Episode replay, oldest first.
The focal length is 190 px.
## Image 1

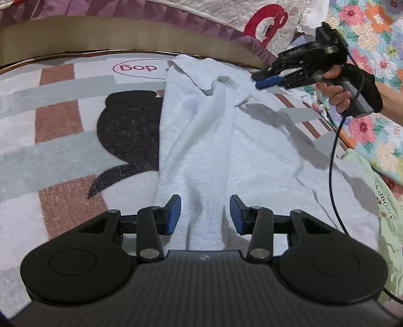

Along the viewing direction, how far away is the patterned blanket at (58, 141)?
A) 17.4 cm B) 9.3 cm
A
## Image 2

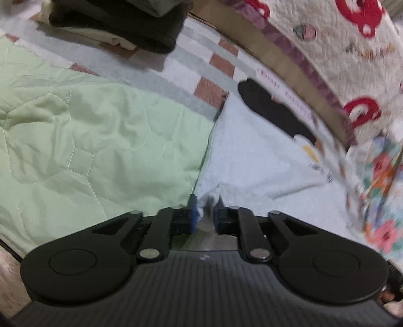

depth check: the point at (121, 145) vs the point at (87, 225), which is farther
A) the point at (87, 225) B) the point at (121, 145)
B
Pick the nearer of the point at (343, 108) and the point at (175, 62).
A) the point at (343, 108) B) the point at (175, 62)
B
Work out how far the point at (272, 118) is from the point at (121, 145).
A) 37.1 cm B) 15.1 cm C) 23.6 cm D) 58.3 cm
A
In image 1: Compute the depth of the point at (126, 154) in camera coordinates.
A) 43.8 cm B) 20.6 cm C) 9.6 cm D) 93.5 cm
B
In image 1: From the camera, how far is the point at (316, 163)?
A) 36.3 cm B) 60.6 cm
A
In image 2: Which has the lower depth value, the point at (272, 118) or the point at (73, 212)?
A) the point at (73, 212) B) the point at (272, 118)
A
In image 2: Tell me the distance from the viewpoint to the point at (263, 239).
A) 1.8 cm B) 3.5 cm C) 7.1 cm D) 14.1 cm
C
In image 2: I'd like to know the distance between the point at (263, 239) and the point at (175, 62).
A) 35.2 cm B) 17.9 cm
A
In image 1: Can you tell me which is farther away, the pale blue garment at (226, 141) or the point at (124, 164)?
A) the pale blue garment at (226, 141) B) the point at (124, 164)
A
